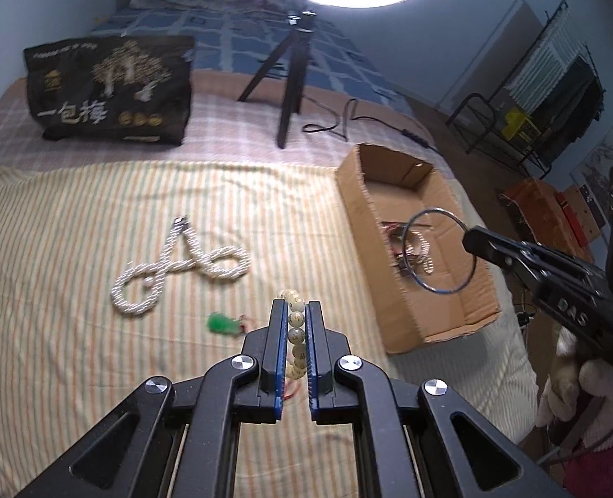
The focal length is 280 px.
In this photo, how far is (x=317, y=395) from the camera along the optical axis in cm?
7.2

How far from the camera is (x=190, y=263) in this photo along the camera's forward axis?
0.248 metres

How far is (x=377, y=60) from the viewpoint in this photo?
1502 millimetres

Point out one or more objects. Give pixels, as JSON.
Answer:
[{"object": "yellow striped cloth", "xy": [46, 337]}, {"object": "thin dark metal bangle", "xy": [438, 249]}, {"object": "red cord", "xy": [292, 390]}, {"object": "looped white pearl rope necklace", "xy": [178, 266]}]

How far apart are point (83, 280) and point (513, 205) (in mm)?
1965

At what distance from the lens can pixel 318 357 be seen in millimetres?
84

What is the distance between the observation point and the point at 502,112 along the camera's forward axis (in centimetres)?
169.4

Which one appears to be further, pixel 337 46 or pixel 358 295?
pixel 337 46

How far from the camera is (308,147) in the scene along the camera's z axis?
0.407 meters

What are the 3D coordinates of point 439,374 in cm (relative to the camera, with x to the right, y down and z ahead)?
(16.3, 15.4, 28.8)

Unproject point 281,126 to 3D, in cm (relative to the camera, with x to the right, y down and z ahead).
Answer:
(-3.6, -17.9, 37.8)

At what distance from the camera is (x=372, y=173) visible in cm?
39.6

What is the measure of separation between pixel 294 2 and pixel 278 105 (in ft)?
2.422

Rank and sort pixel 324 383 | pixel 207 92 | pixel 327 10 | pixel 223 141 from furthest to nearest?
1. pixel 327 10
2. pixel 207 92
3. pixel 223 141
4. pixel 324 383

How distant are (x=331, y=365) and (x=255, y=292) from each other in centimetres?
18.6

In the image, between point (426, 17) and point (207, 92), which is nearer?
point (207, 92)

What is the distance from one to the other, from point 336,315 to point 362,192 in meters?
0.135

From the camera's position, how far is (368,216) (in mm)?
295
